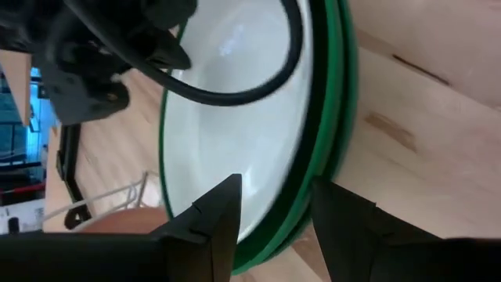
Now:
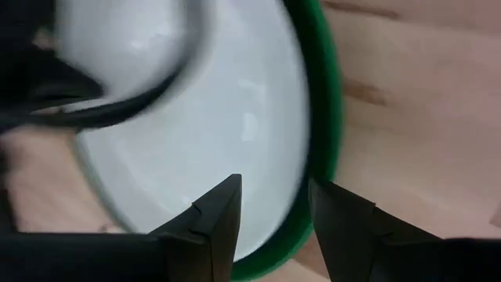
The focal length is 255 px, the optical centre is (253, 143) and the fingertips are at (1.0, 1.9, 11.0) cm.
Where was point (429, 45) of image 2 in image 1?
[470, 115]
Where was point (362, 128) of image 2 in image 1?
[386, 160]
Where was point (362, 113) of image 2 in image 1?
[392, 150]
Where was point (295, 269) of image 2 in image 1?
[294, 260]
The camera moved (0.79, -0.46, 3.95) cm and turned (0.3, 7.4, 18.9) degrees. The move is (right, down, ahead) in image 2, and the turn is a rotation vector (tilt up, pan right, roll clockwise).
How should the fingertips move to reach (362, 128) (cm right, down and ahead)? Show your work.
Match in image 1: (386, 160)
Lens distortion: small, but the point shifts too little to triangulate reliably
Depth by eye ≈ 15.2 cm
Right of the camera = (x - centre x) × depth / focal length = (362 - 253) × 15.2 / 255 = 6.5 cm
Down from the camera = (y - centre y) × depth / focal length = (128 - 143) × 15.2 / 255 = -0.9 cm
From the fingertips = (right, down, depth) - fingertips = (6.5, -0.9, 15.2) - (1.0, 1.9, 11.0) = (5.5, -2.8, 4.2) cm
Between the fingers? no
